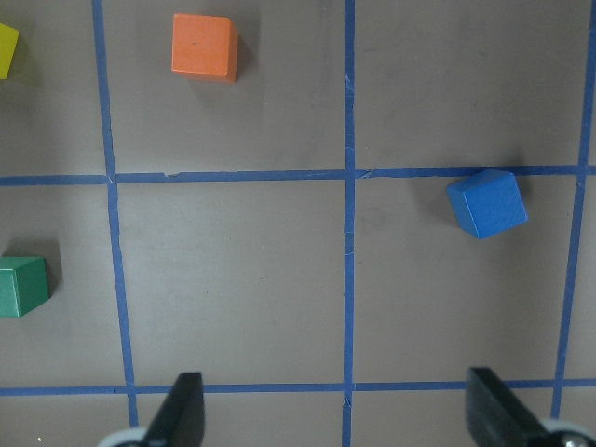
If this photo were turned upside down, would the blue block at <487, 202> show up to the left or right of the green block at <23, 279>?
left
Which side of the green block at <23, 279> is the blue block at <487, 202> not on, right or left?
left
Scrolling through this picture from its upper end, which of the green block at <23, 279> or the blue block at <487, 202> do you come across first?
the blue block
